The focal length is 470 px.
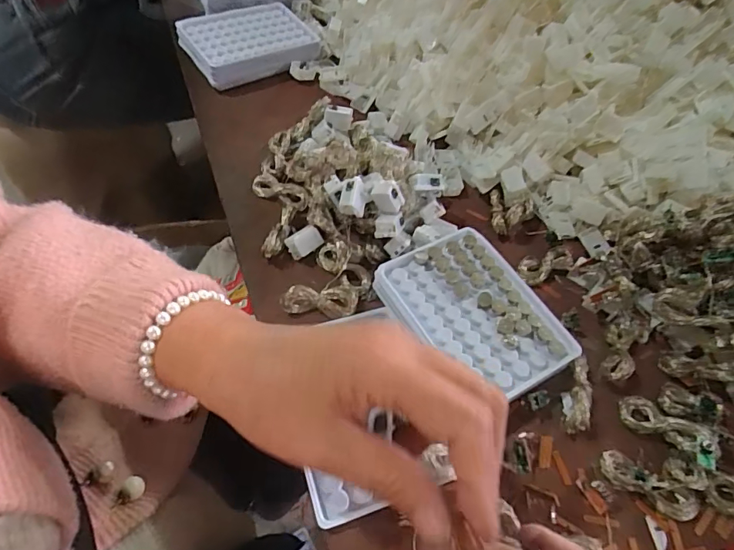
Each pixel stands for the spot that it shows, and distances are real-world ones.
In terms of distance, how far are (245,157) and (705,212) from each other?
1.265ft

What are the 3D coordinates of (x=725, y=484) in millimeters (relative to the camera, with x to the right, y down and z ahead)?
(232, 136, 307)

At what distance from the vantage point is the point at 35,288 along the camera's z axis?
0.24m

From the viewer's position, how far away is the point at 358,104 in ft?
1.70

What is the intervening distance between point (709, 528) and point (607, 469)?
0.07 meters

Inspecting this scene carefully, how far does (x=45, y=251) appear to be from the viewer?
0.816 feet

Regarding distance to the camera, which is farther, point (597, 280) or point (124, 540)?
point (597, 280)

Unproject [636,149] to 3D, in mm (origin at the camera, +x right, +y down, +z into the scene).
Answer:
(244, -114, 430)

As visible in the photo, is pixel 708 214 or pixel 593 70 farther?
pixel 593 70

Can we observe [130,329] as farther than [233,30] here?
No

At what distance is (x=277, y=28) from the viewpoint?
0.55 metres

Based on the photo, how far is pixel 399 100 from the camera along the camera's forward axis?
0.49 meters

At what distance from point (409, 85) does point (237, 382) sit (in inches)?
14.84

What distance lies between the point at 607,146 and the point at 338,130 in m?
0.25

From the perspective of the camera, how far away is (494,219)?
0.42m

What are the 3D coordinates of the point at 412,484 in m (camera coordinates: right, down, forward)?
(0.018, 0.084, 0.189)

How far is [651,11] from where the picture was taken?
475 mm

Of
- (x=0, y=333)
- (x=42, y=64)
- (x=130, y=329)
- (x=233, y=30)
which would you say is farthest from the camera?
(x=42, y=64)

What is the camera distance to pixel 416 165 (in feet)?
1.43

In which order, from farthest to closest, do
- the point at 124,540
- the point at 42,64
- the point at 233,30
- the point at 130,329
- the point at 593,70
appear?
the point at 42,64 → the point at 233,30 → the point at 593,70 → the point at 124,540 → the point at 130,329

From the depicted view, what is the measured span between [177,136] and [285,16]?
1.02 m

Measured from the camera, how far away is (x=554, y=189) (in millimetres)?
450

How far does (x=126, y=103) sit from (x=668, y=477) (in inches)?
38.49
